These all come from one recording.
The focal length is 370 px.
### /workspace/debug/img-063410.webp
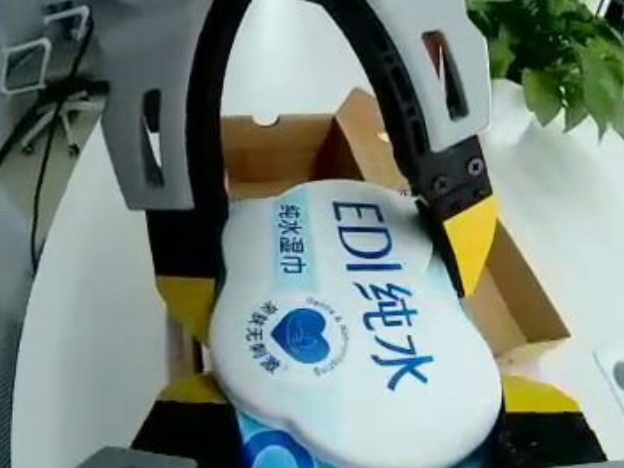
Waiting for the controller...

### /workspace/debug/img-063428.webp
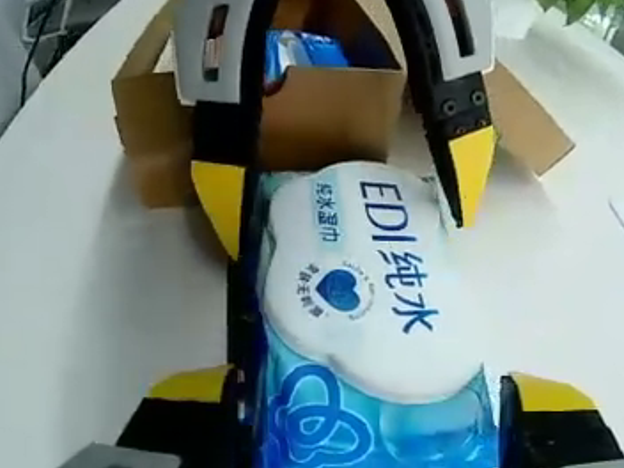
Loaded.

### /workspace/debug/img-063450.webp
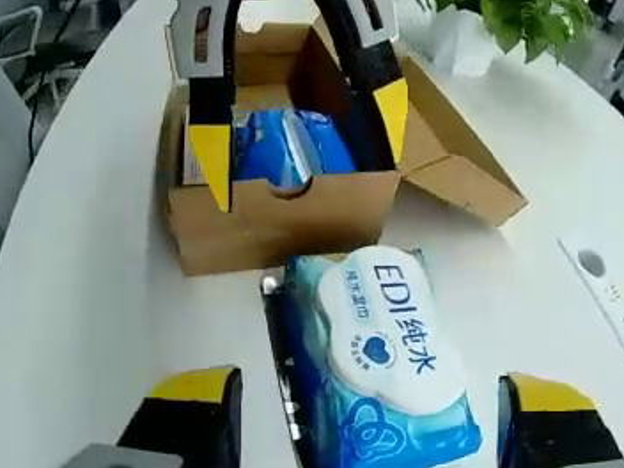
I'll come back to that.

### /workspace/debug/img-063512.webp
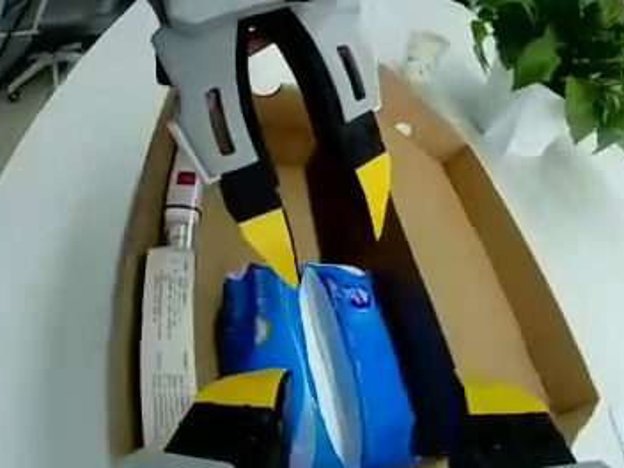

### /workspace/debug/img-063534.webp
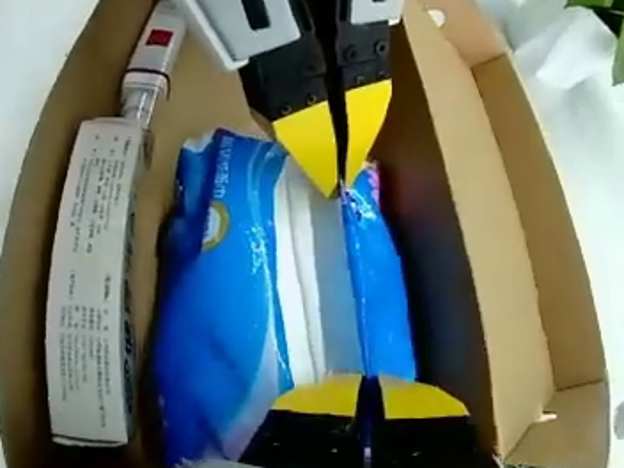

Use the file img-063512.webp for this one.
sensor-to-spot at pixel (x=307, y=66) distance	159 mm
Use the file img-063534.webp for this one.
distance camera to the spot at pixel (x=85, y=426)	91 mm
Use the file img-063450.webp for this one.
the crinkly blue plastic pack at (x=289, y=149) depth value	291 mm
